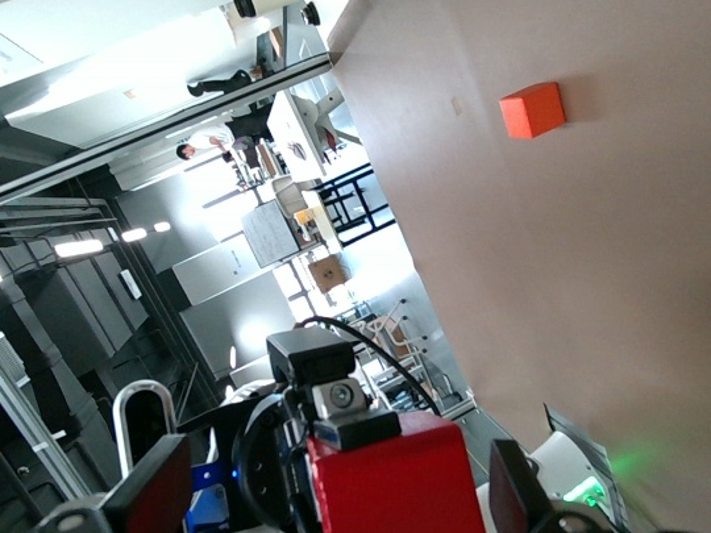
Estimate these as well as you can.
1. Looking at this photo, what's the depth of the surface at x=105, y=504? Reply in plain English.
It's about 4.5 inches away.
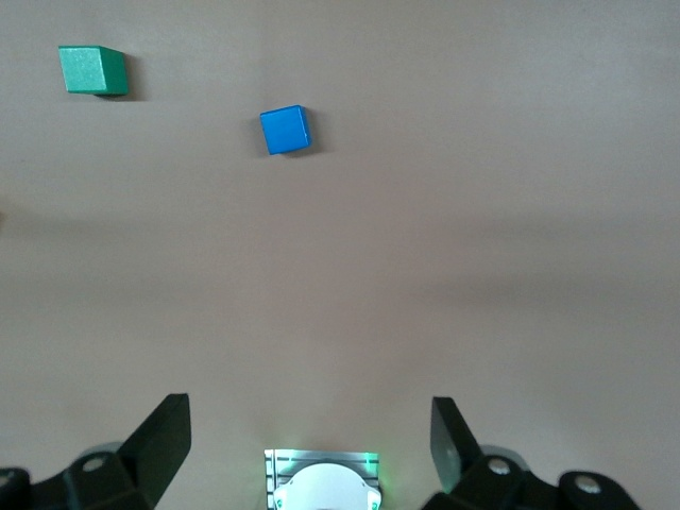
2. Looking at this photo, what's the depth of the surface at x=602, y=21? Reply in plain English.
It's about 19.3 inches away.
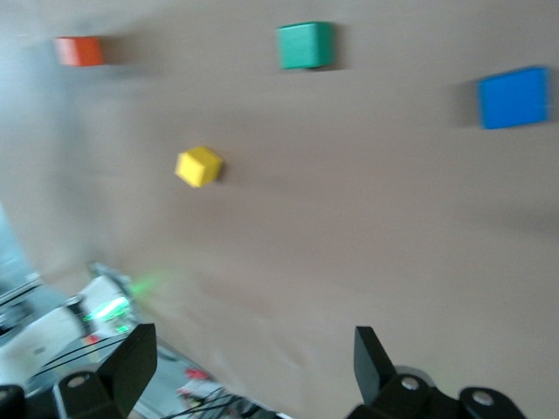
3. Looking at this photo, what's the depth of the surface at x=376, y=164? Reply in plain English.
It's about 18.6 inches away.
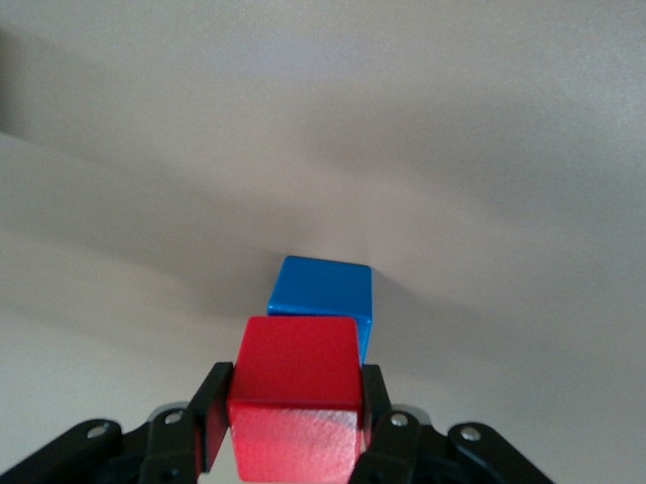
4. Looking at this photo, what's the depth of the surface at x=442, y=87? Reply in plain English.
It's about 6.9 inches away.
